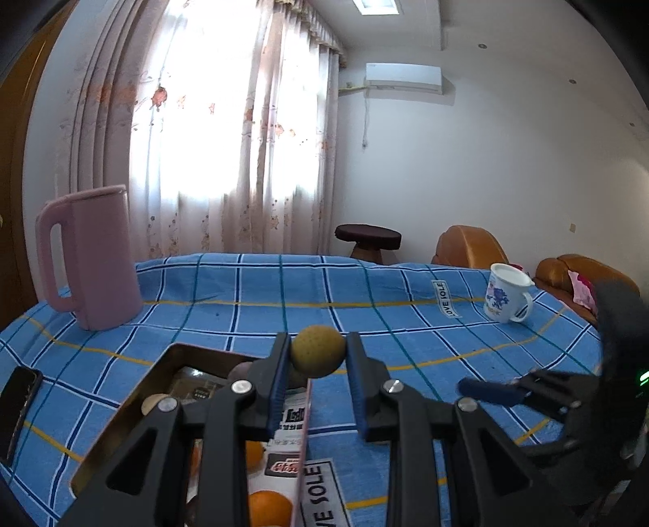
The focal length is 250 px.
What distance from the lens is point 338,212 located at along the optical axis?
261.7 cm

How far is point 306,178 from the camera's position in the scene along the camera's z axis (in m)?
2.06

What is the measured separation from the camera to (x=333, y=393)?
9.47 inches

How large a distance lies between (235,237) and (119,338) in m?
1.19

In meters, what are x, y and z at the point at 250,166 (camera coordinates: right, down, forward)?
(-0.405, -0.675, 1.364)

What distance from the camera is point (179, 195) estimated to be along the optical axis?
1023 millimetres

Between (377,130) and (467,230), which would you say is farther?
(377,130)

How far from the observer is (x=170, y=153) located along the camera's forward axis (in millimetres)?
853

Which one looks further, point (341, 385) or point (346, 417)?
point (341, 385)

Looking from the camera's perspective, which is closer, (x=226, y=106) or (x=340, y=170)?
(x=226, y=106)

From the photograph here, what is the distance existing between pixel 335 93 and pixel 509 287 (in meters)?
2.51

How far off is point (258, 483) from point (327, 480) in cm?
5.4

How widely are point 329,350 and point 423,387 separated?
20.8 cm

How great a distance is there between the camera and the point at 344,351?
11.0 centimetres

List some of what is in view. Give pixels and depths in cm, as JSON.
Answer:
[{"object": "yellow fruit", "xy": [319, 351], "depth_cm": 10.4}]

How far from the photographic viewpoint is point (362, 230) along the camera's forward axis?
86.53 inches

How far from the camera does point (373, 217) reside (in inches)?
98.70

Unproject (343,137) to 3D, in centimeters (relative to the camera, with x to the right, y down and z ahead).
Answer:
(27.9, -150.9, 235.8)
